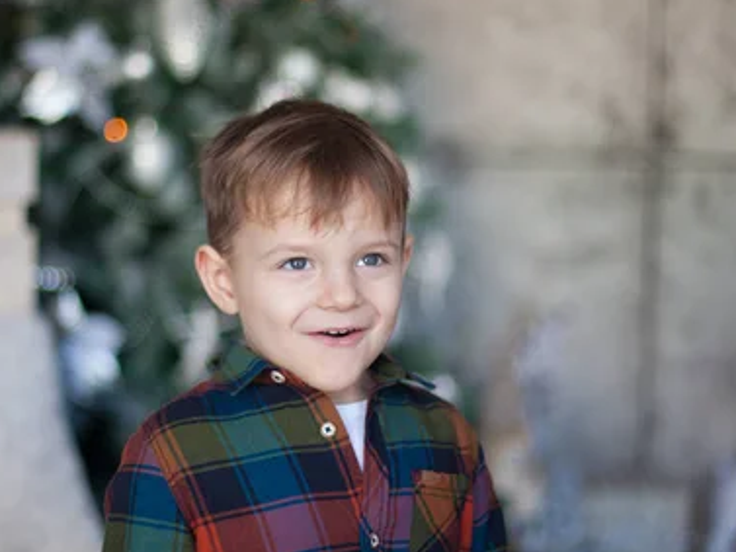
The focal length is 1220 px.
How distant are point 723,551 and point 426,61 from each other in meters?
1.59

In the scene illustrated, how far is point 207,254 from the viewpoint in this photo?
1.29 m

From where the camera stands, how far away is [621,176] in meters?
3.62

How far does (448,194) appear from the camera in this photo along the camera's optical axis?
359 cm

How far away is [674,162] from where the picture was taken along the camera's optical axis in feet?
11.9

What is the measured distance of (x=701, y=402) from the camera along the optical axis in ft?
12.0

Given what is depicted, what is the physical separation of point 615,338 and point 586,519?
0.59m

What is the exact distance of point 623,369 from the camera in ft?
12.1

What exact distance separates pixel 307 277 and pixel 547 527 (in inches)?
81.7

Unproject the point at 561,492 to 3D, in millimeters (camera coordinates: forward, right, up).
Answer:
(3254, 510, -573)

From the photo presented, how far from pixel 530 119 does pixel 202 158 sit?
2.43m

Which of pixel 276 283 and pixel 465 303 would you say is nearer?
pixel 276 283

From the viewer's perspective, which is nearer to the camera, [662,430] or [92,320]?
[92,320]

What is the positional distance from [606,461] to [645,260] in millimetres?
605

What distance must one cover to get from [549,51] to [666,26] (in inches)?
13.3

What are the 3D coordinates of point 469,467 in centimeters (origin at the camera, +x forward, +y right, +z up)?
(132, 11, -21)

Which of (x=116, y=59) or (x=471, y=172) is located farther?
(x=471, y=172)

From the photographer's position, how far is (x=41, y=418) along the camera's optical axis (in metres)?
2.07

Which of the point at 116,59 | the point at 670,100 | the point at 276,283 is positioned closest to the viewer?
the point at 276,283

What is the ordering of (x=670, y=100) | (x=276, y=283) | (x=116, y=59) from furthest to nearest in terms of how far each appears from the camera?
(x=670, y=100), (x=116, y=59), (x=276, y=283)

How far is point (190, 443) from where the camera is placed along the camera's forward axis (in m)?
1.19

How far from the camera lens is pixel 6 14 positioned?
284cm

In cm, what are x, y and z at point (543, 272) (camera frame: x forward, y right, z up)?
(365, 52, 1)
